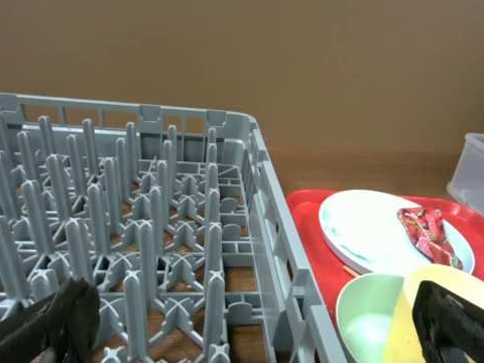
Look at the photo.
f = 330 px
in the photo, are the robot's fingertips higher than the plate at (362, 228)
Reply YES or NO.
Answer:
NO
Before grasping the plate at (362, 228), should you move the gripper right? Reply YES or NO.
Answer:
YES
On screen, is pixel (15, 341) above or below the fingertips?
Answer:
below
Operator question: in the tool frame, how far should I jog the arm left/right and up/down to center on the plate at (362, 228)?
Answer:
13.8 centimeters right / 16.9 centimeters down
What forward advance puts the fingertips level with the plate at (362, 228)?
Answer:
28.7 centimeters
